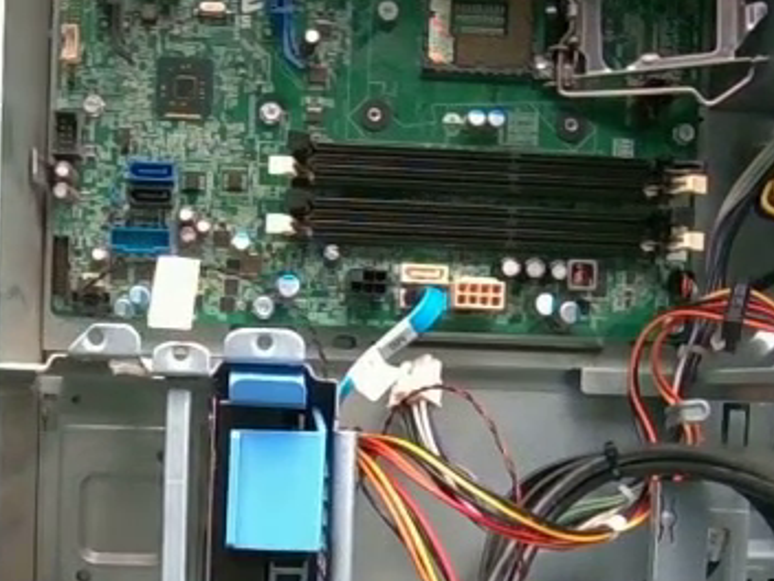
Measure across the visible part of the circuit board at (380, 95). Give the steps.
Physical size ≈ 24.0 cm
Opposite edges: (55, 81), (696, 110)
Size in the image = sqrt((696 - 55)^2 + (110 - 81)^2) = 642 px
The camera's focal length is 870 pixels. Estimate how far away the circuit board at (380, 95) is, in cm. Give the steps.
Depth = focal length * physical size / size in the image = 870 * 24.0 / 642 = 32.5 cm
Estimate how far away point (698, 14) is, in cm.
32.2
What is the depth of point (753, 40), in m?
0.301
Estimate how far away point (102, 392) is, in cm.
33.8
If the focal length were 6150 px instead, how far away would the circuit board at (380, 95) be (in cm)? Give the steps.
Depth = focal length * physical size / size in the image = 6150 * 24.0 / 642 = 229.9 cm
